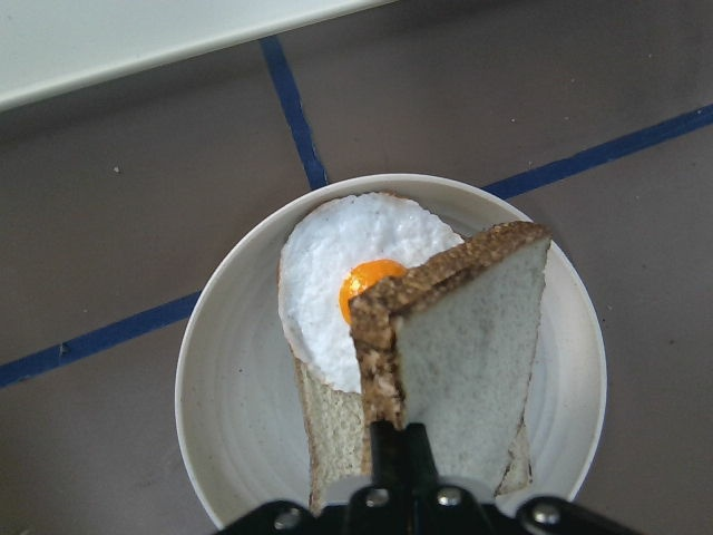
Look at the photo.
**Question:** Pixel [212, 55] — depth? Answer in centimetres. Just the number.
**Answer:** 24.0

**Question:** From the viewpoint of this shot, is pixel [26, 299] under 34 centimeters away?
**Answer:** Yep.

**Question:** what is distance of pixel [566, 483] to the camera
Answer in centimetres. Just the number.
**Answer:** 24.9

